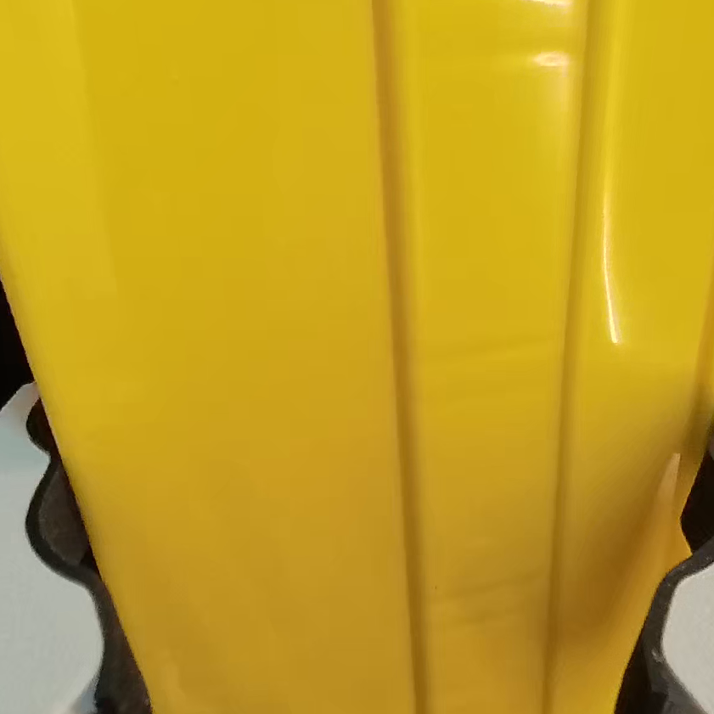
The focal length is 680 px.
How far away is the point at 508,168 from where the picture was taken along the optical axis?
0.299 feet

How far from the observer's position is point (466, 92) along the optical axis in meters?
0.087

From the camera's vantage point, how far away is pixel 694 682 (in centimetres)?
6.4

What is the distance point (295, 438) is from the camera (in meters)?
0.104

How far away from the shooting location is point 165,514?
10.6cm

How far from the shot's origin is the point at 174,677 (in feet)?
0.407
